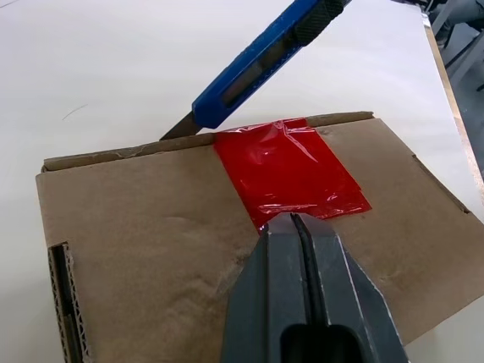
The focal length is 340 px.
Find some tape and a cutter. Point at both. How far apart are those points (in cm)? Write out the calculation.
Tape: at (288, 173), depth ~ 13.3 cm
Cutter: at (253, 71), depth ~ 13.1 cm
Difference in the image plane ~ 4.2 cm
Depth difference = 13.3 - 13.1 = 0.2 cm
Straight-line distance = sqrt(difference in the image plane**2 + depth difference**2) = sqrt(4.2**2 + 0.2**2) = 4.2 cm
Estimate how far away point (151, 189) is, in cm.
11.3
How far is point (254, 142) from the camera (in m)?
0.143
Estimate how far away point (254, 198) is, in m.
0.120
